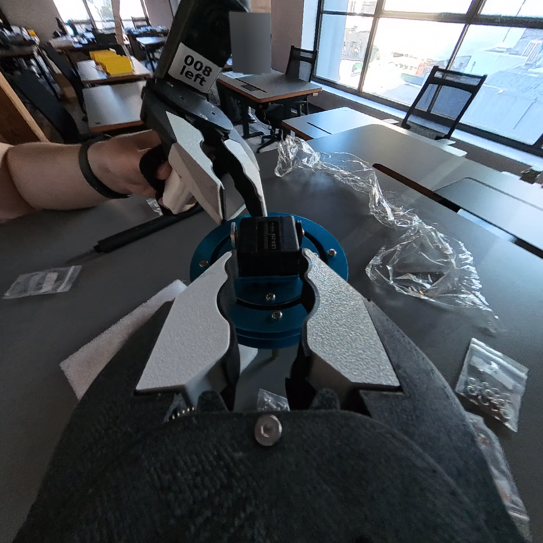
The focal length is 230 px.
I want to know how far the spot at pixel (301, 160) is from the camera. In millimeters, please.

400 millimeters from the camera.

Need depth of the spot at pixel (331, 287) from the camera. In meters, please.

Maybe 0.100 meters.

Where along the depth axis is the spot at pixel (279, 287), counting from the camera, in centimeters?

Its depth is about 16.0 centimeters.

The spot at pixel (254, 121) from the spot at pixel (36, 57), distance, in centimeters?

It's about 412.7 centimeters.

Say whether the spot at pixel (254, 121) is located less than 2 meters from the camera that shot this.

No

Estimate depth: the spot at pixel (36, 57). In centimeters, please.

Estimated at 404.4 centimeters.

